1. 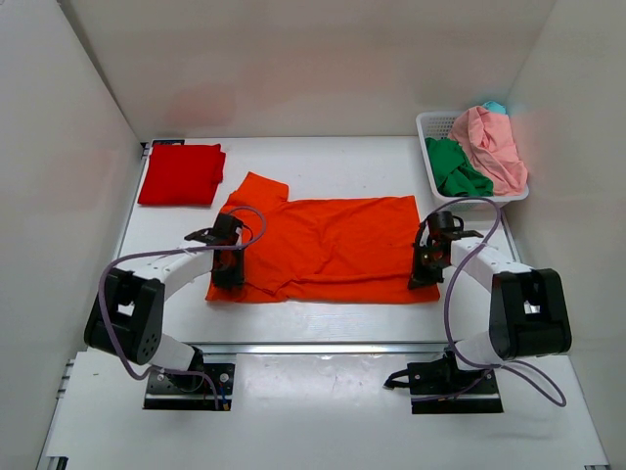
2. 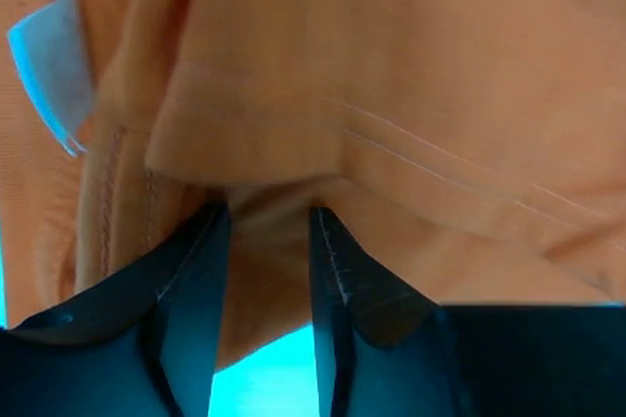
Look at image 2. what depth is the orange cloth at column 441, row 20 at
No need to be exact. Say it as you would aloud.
twelve centimetres
